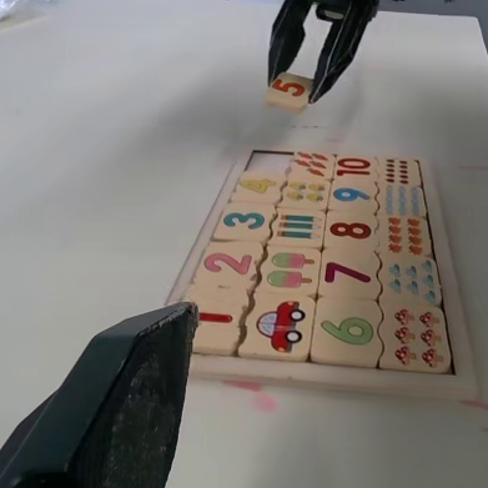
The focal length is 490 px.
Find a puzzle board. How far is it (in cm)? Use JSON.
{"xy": [320, 278], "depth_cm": 23.2}
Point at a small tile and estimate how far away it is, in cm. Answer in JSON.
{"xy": [347, 322], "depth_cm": 21.0}
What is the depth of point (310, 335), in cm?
20.3
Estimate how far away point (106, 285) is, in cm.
22.7
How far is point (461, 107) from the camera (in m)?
0.43
